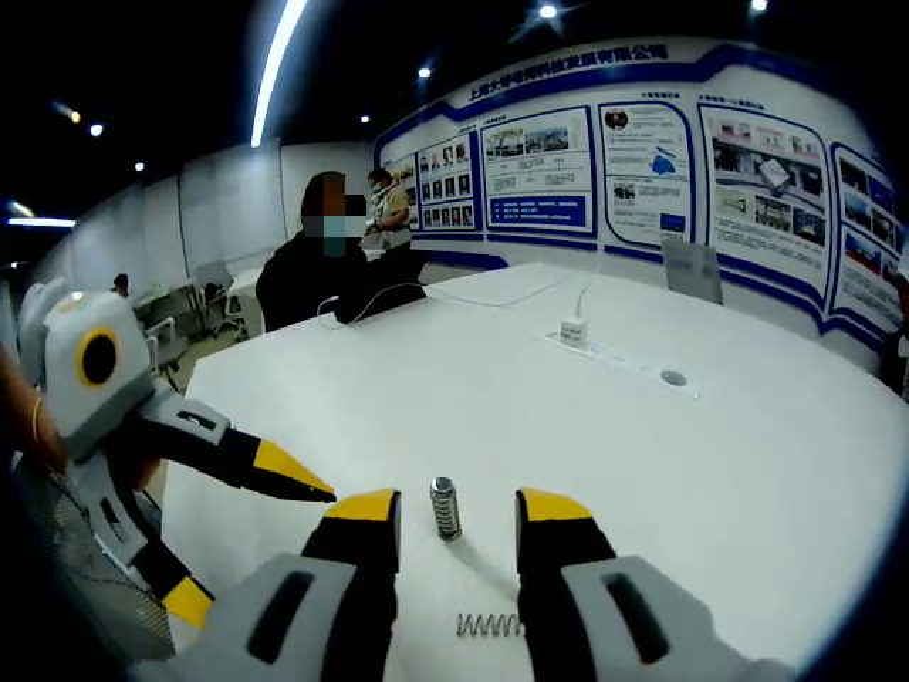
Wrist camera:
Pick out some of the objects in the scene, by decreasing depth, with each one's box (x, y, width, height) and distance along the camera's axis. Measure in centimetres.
- office chair: [195, 261, 51, 76]; 282.7 cm
- white power adapter: [560, 283, 29, 65]; 42.4 cm
- metal spring: [430, 477, 32, 64]; 15.9 cm

